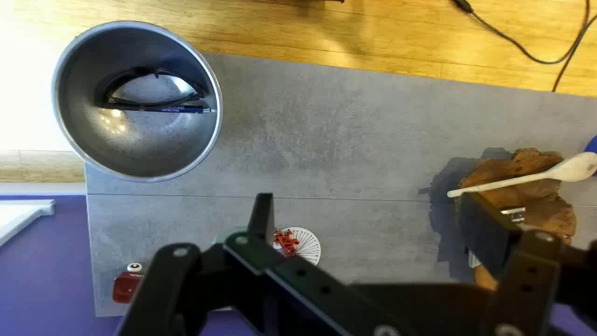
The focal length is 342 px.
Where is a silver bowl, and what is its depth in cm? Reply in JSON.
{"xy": [149, 156], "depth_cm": 49.4}
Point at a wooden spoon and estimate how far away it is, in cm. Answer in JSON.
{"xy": [536, 178], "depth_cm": 61.2}
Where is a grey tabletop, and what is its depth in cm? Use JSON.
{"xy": [345, 111], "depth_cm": 56.3}
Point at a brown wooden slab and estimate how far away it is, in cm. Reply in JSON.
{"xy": [550, 205], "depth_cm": 68.4}
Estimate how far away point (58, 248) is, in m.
0.81
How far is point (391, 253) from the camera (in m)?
0.67
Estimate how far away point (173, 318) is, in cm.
8.3
